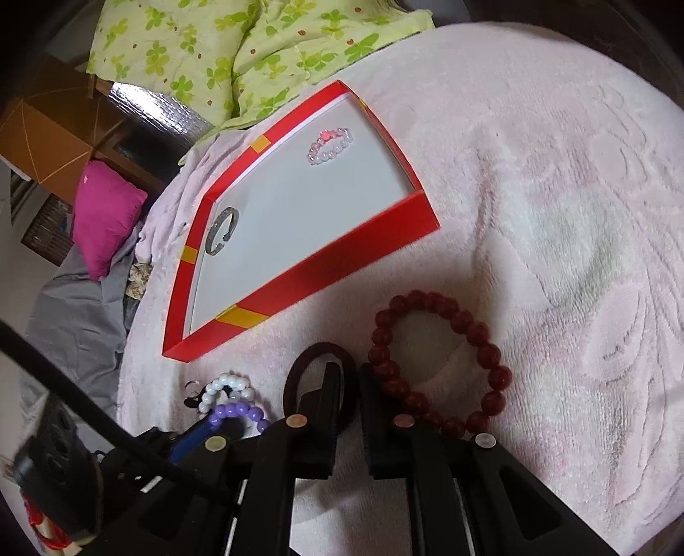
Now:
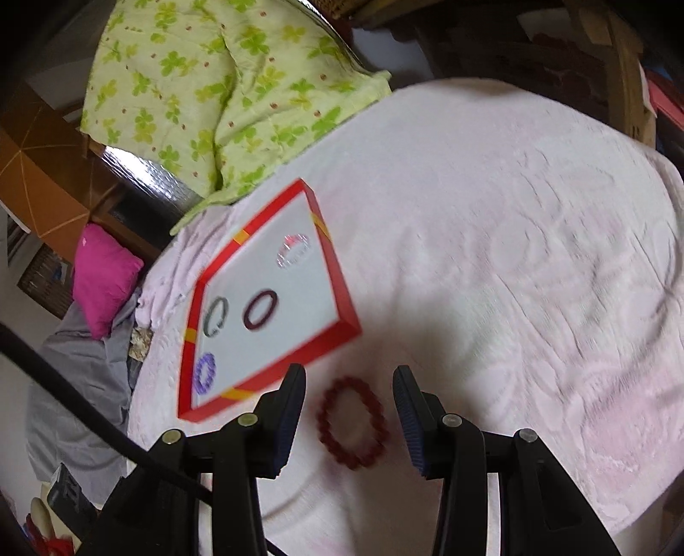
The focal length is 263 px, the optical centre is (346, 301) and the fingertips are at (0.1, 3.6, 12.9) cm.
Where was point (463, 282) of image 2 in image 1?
[566, 182]
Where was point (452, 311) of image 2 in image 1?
[561, 207]
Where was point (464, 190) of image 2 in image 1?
[542, 100]
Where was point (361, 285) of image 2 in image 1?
[430, 172]
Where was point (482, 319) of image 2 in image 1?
[600, 223]
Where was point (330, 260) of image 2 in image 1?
[387, 140]
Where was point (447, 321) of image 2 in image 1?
[560, 218]
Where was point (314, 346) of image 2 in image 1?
[368, 238]
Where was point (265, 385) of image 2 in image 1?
[285, 304]
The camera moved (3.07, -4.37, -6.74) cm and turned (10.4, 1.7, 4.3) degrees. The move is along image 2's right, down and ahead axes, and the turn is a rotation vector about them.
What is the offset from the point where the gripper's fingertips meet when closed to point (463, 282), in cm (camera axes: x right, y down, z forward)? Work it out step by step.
Match in image 1: (566, 182)
Lens distortion: too large to triangulate
Depth ≈ 17.8 cm
Right of the camera ≈ 8.5 cm
Down from the camera ≈ -1.4 cm
Offset = (right, down, depth) − fingertips = (8.5, -1.4, 17.8) − (0.1, 3.6, 12.9) = (8.4, -5.0, 4.9) cm
Between the fingers? no
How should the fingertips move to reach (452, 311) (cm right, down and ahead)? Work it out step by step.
Match in image 1: (561, 207)
Lens distortion: too large to triangulate
Depth ≈ 17.2 cm
Right of the camera ≈ 7.3 cm
Down from the camera ≈ 0.7 cm
Offset = (right, down, depth) − fingertips = (7.3, 0.7, 17.2) − (0.1, 3.6, 12.9) = (7.2, -2.9, 4.3) cm
Between the fingers? no
